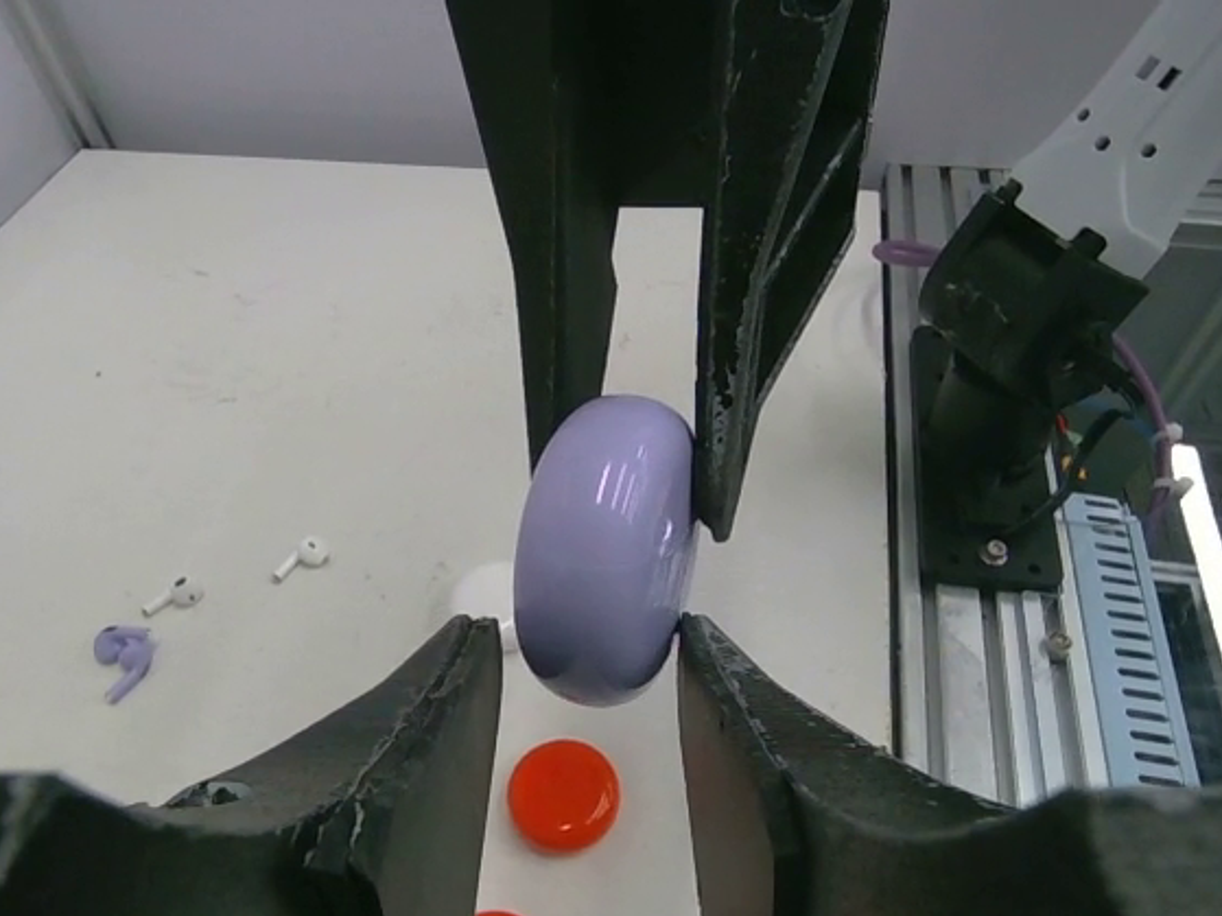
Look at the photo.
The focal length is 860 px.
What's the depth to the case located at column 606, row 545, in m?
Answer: Approximately 0.118 meters.
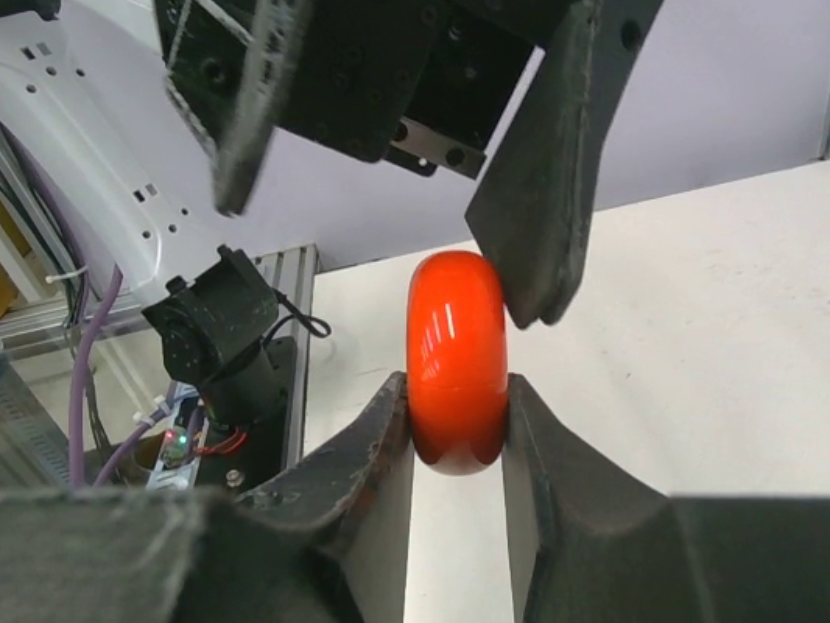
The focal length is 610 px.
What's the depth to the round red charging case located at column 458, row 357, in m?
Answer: Approximately 0.112 meters.
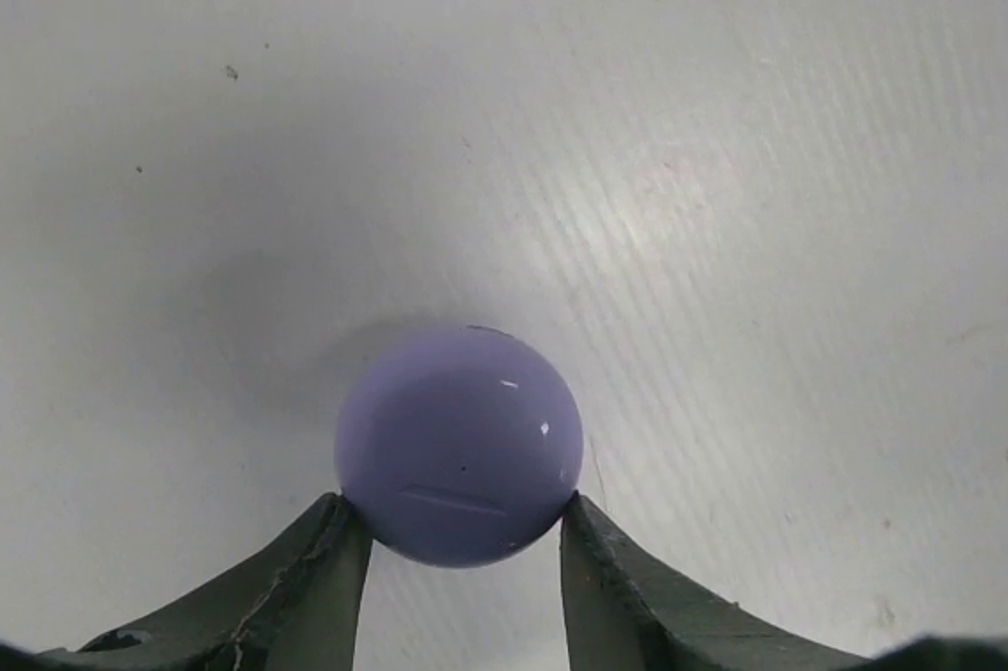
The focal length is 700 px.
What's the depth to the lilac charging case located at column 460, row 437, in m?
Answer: Approximately 0.127 meters.
